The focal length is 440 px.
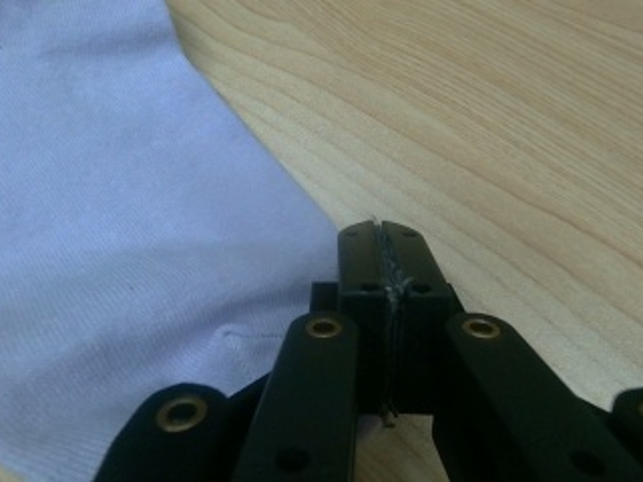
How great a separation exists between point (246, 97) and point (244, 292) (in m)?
0.074

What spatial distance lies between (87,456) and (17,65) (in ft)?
0.397

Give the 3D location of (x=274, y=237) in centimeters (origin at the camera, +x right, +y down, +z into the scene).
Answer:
(-1.1, -0.1, 10.2)

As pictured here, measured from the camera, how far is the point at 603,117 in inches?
5.48

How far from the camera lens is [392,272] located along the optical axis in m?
0.084

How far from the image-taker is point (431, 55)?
5.87 inches

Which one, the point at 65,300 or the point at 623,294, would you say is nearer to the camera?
the point at 65,300

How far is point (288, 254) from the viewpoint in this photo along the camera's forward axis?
0.325 feet

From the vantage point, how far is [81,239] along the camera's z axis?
0.330 ft

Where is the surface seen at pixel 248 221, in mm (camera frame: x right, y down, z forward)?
(-17, -5, 105)

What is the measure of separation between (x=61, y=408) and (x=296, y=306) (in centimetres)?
5.0

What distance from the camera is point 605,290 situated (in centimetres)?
11.5

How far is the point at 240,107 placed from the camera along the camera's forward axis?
139 mm

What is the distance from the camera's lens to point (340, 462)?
0.157ft

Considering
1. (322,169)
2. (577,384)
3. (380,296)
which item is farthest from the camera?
(322,169)

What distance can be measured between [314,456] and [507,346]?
0.035 meters

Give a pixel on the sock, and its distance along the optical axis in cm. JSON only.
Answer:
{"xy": [89, 231], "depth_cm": 10.2}
